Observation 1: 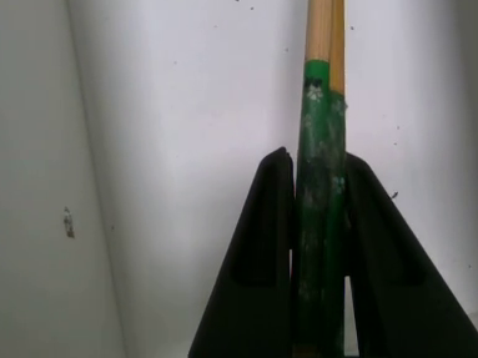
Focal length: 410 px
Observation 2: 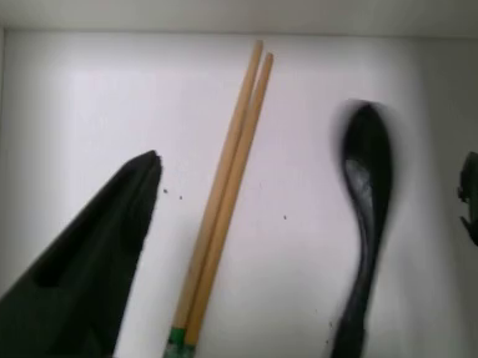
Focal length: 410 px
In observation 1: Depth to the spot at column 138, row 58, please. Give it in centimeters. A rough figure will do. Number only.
22
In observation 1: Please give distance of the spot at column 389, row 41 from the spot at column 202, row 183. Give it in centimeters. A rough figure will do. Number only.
13
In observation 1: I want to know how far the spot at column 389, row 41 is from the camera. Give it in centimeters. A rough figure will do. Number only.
23
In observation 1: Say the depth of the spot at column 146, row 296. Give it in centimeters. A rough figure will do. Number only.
22
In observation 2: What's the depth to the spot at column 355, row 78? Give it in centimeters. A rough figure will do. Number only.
24
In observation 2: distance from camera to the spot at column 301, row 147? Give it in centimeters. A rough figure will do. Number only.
23
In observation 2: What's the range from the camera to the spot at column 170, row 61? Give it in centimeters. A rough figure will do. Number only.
24
